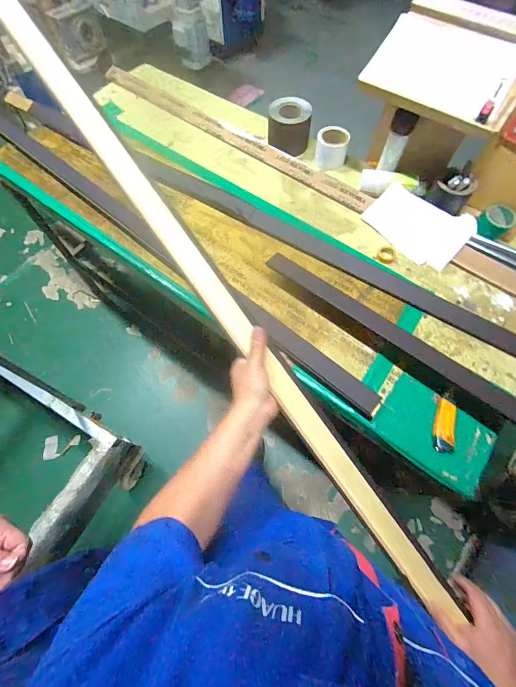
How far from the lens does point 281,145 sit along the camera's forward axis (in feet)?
3.814

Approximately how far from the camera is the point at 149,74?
135.0 cm

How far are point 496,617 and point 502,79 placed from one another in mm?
1127

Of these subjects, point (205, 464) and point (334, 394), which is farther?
point (334, 394)

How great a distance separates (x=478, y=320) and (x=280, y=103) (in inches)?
38.88

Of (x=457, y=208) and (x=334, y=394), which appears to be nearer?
(x=334, y=394)

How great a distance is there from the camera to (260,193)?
1086 mm

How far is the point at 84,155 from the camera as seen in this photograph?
1.203m

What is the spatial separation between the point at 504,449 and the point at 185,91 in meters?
1.759

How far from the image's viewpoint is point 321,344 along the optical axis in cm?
82.2

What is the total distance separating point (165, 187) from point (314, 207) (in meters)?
0.492

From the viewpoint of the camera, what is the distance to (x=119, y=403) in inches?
75.31

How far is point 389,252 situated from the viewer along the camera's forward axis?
946mm

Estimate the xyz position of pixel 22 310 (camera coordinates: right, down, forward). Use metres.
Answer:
(-1.455, -0.207, 1.933)

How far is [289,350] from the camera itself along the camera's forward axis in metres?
0.769

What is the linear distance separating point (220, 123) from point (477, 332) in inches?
45.11

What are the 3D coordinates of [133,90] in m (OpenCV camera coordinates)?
(-0.528, -1.070, 1.324)

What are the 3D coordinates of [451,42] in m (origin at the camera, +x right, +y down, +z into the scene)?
(0.522, -0.813, 0.843)

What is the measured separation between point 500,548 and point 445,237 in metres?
0.905

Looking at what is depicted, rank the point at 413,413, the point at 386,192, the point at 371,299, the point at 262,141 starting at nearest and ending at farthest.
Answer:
the point at 413,413, the point at 371,299, the point at 386,192, the point at 262,141

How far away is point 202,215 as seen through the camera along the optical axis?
101.1 cm

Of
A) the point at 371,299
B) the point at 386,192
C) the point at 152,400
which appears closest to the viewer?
the point at 371,299

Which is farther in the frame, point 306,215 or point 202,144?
point 202,144
